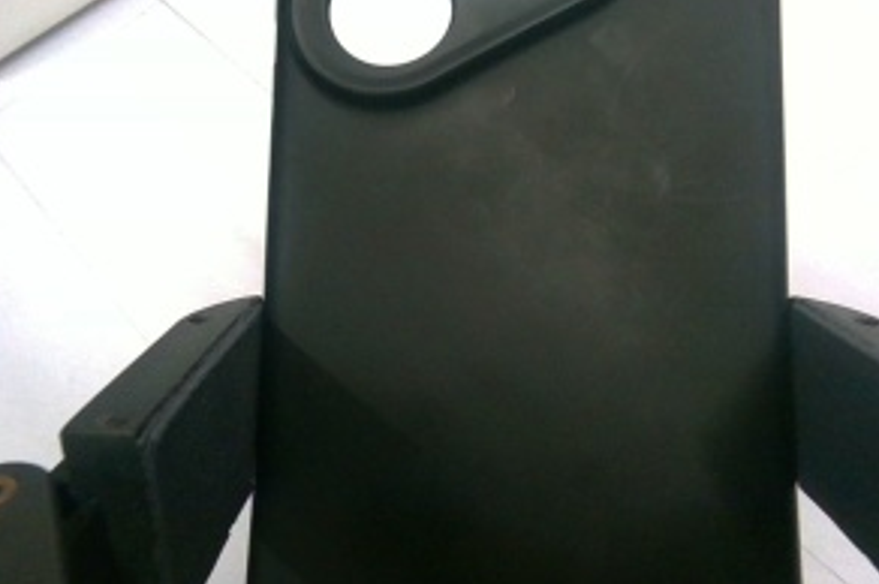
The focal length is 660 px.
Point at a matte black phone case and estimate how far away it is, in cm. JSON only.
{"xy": [525, 447], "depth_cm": 7.9}
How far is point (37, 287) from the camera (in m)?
0.227
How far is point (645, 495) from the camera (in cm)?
7.8
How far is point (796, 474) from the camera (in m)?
0.083
